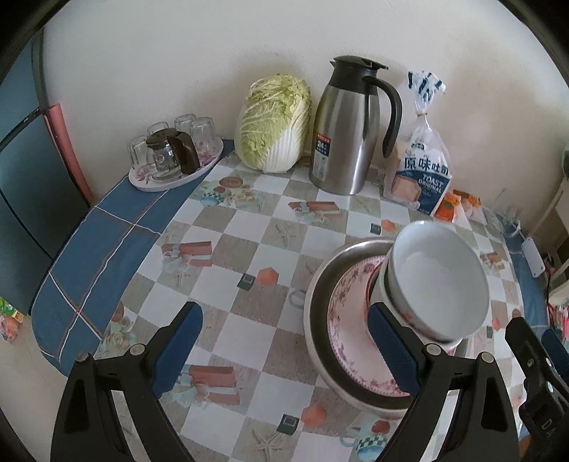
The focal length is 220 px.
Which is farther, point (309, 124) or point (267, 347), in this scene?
point (309, 124)

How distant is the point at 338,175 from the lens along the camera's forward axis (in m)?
0.401

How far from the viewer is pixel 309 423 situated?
7.39 inches

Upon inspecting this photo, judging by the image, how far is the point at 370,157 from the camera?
0.387 meters

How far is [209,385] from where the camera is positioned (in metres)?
0.213

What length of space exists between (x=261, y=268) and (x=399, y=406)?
0.850ft

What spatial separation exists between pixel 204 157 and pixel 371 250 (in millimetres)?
444

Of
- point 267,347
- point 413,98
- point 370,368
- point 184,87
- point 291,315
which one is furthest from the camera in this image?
point 184,87

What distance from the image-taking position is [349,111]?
30.9cm

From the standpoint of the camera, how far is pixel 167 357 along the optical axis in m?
0.069

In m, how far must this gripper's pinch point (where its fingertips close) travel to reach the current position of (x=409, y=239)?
0.129

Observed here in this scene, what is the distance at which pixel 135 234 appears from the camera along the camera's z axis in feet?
1.162

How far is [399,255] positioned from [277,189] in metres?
0.314

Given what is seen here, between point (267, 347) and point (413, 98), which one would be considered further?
point (413, 98)

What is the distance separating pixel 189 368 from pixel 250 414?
9.5 centimetres

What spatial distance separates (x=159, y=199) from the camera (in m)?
0.415

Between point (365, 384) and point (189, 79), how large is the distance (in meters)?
0.742

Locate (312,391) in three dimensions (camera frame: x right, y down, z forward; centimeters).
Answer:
(3.4, 17.6, 21.5)

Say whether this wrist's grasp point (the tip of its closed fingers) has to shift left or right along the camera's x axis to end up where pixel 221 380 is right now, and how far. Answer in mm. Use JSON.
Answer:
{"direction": "left", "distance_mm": 75}

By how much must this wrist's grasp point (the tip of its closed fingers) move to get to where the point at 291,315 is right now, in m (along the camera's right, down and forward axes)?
(0.010, 0.059, 0.147)

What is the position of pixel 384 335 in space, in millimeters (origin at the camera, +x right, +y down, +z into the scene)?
(47, 43, 88)

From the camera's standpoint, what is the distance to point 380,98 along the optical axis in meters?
0.380

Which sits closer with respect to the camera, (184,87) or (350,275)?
(350,275)

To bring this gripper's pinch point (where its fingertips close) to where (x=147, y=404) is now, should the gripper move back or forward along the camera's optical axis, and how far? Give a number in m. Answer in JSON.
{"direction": "back", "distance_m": 0.089}

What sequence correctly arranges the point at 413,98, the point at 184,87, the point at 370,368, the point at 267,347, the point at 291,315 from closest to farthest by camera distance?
1. the point at 370,368
2. the point at 267,347
3. the point at 291,315
4. the point at 413,98
5. the point at 184,87

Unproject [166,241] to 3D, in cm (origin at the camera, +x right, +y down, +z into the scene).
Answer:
(-20.6, -0.5, 34.6)

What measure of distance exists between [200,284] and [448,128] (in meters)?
0.627
